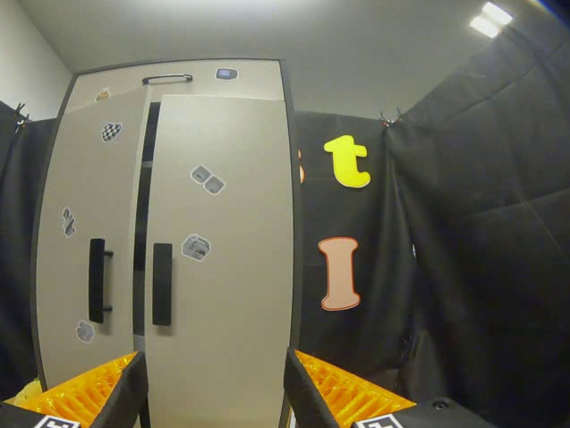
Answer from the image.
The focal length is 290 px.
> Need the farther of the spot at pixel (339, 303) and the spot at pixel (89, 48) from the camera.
Probably the spot at pixel (89, 48).
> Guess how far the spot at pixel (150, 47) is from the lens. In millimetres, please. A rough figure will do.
It's 1445 mm away.
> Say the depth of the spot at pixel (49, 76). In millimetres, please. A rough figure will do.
It's 1224 mm away.
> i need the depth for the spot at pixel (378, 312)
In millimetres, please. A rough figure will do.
About 1111 mm from the camera.
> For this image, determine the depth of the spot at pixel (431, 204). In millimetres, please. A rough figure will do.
Maybe 1011 mm.
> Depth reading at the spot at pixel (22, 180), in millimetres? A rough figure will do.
858 mm from the camera.
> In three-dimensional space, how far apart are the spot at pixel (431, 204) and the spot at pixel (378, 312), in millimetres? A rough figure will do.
It comes to 540 mm.
